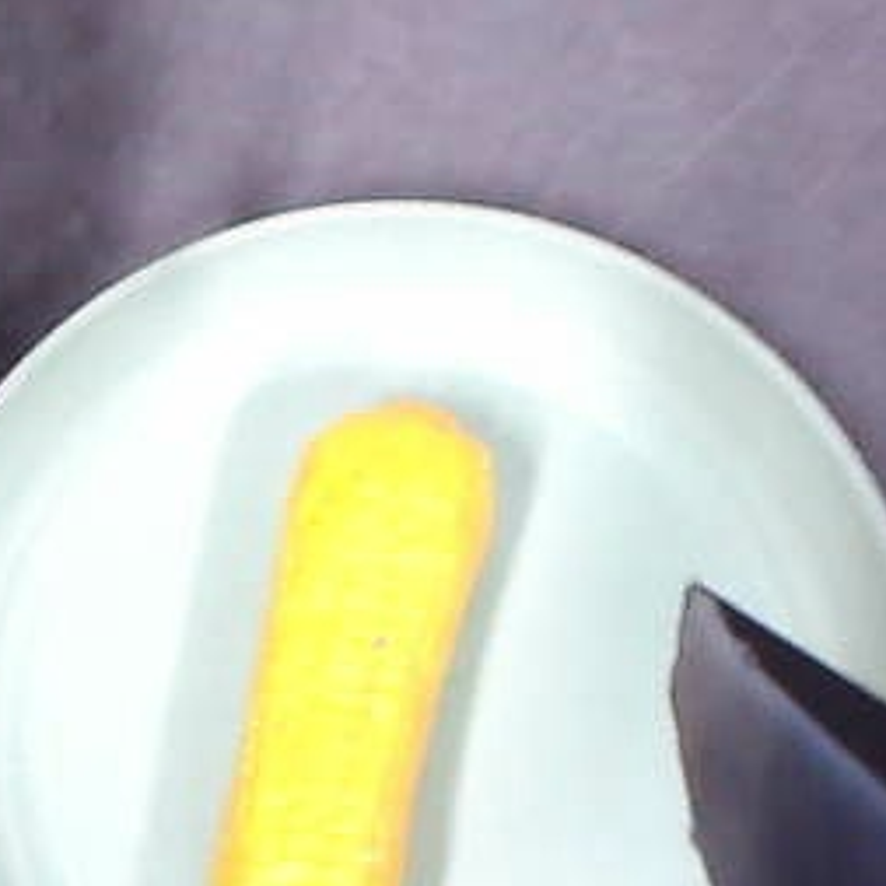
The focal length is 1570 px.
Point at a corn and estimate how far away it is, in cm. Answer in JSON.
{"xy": [383, 541], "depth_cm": 29.2}
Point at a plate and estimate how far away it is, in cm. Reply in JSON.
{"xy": [96, 523], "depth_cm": 33.3}
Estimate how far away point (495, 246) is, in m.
0.331
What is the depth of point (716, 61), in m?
0.370
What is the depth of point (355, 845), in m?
0.275
